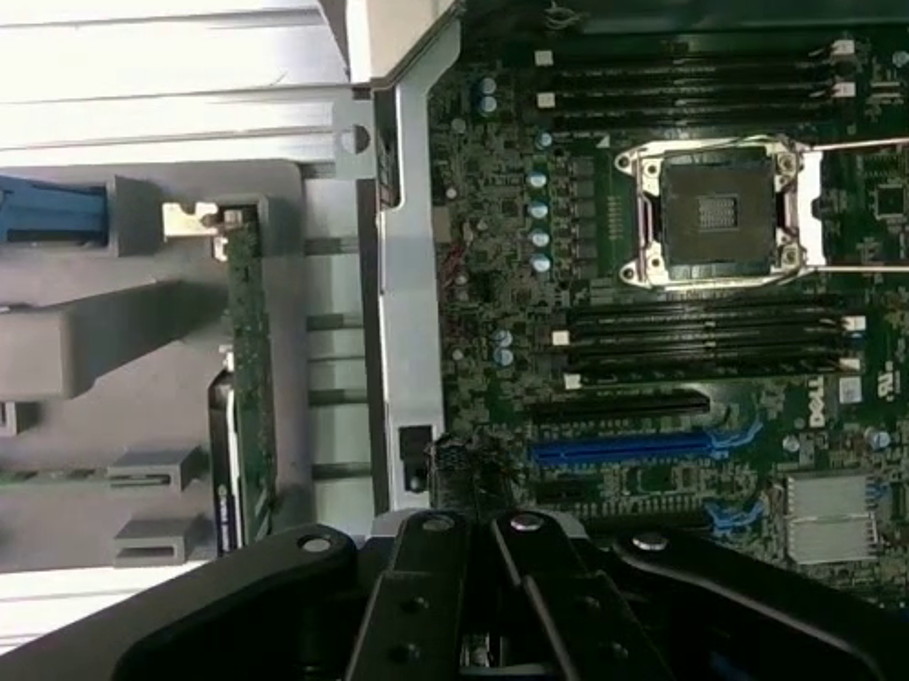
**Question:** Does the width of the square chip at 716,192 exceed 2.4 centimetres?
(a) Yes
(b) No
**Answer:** a

